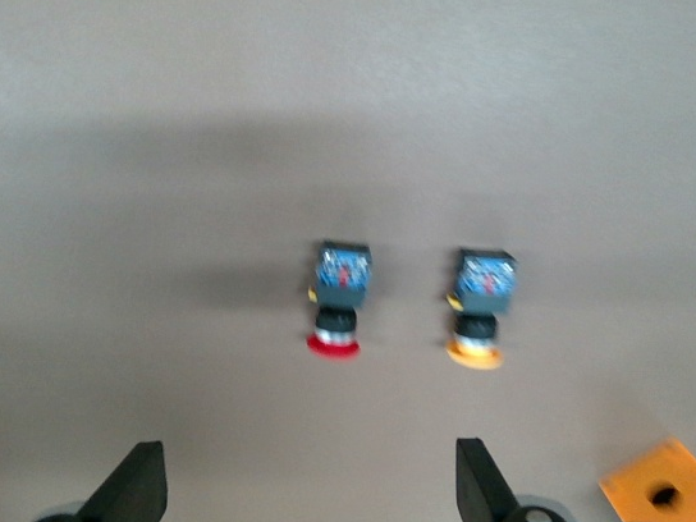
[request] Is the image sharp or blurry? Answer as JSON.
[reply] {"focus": "blurry"}
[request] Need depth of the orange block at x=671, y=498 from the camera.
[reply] 358 millimetres
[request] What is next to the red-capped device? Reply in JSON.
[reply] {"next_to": "a similar device with a yellow cap"}
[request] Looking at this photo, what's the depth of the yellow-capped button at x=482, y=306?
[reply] 327 millimetres
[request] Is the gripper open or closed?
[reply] The gripper is open.
